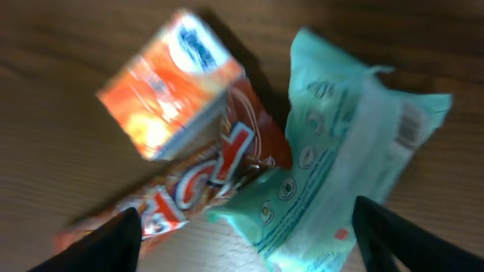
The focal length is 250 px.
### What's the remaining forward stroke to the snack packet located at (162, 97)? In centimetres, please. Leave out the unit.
5.7

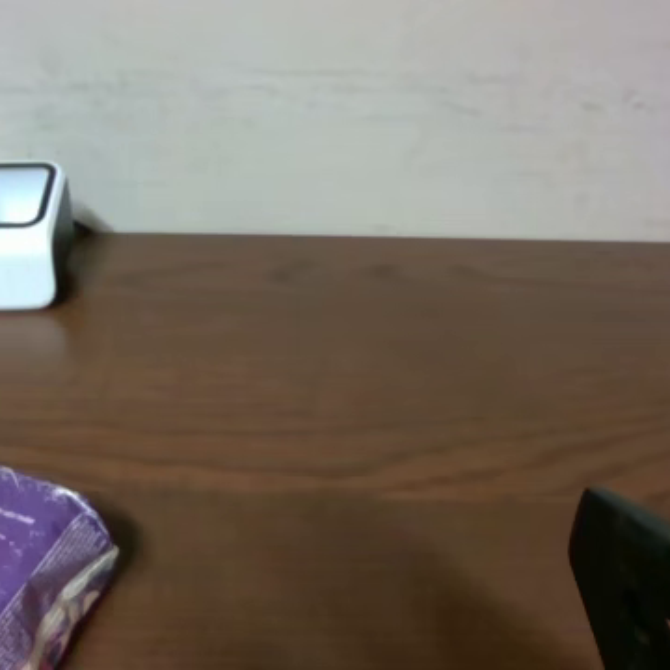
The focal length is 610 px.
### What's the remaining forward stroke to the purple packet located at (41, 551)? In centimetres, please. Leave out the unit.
9.4

